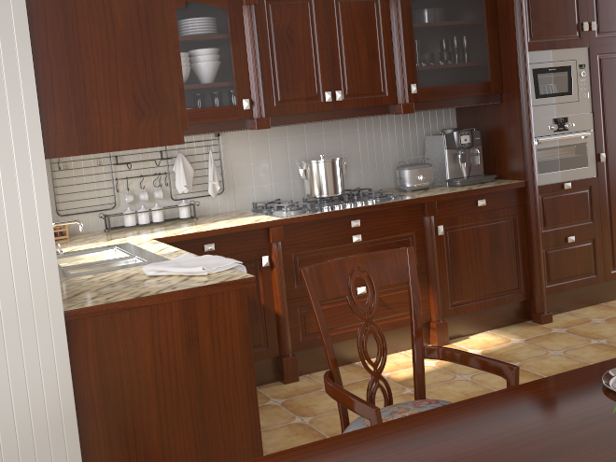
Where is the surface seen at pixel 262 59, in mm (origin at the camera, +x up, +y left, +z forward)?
(854, 225, 4057)

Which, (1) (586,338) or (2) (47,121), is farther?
(1) (586,338)

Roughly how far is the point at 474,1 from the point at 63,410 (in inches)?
130

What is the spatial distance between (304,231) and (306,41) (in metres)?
0.96

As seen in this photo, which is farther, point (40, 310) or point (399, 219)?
point (399, 219)

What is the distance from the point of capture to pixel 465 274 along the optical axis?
457 centimetres

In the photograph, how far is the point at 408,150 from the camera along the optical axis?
5.02 m

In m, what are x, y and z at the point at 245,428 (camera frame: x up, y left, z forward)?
(-0.63, 0.20, 2.68)

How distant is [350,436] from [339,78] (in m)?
3.03

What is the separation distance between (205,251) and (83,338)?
148 centimetres

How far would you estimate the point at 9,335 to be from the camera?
7.14ft

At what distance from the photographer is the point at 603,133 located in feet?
16.2

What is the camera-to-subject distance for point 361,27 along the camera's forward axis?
429 centimetres

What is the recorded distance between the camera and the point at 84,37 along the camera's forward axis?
7.75 ft

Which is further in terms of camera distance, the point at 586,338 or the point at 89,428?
the point at 586,338

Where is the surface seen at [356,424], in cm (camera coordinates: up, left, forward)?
(-46, -11, 199)

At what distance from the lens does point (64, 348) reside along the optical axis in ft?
7.67

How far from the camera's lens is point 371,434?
1.45m

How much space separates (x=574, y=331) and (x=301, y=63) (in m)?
2.05

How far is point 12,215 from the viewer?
2.18m

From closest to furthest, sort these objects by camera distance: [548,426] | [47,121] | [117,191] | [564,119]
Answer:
[548,426]
[47,121]
[117,191]
[564,119]

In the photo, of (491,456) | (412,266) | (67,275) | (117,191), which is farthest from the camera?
(117,191)

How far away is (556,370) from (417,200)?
1.07 meters
